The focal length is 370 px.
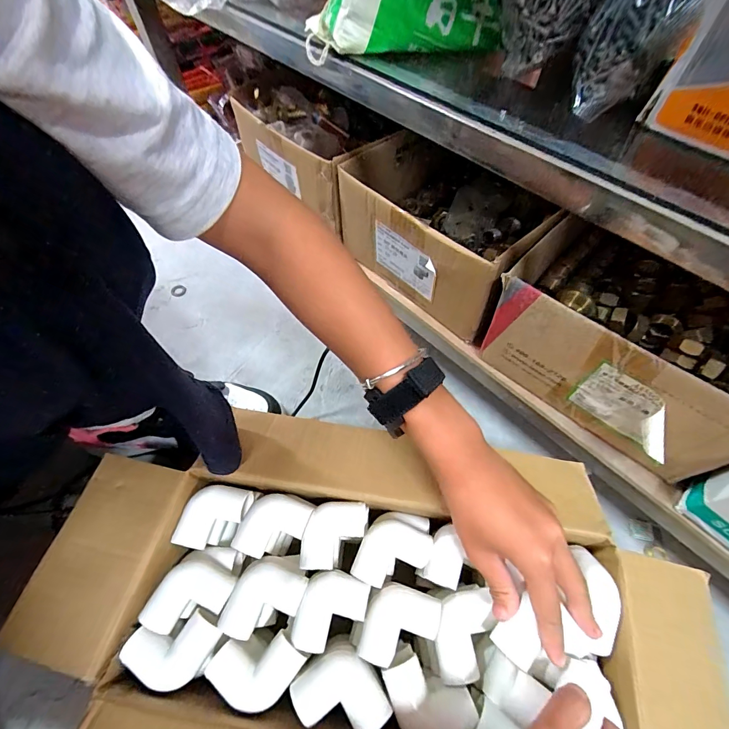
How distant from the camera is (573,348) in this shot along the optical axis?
12.71 inches

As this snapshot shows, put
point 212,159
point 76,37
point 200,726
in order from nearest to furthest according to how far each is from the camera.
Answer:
point 76,37 < point 212,159 < point 200,726

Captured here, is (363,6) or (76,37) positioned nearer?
(76,37)

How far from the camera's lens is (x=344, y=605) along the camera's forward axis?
11.91 inches

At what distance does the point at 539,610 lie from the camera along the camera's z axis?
0.25 meters

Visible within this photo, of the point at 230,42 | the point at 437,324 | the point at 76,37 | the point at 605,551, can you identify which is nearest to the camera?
the point at 76,37

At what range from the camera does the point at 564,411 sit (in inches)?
15.02

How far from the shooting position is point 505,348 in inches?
15.00

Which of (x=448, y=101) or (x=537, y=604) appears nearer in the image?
(x=537, y=604)

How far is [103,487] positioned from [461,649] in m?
0.33

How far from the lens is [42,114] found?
0.14m

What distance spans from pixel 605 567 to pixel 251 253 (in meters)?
0.37

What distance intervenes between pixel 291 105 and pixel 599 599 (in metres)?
0.63

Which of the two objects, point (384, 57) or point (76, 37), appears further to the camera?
point (384, 57)

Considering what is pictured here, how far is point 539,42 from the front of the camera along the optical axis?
0.27 m

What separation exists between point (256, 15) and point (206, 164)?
27.9cm

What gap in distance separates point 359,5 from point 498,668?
1.683 ft

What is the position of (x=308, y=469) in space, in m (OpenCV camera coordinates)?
(-0.052, 0.097, 0.342)

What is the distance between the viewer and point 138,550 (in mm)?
304

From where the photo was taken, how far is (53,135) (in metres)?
0.15

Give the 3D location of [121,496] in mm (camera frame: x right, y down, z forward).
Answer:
(-212, 116, 325)

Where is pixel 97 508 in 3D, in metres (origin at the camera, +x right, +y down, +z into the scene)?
(-0.230, 0.124, 0.320)

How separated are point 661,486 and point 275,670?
0.37 metres
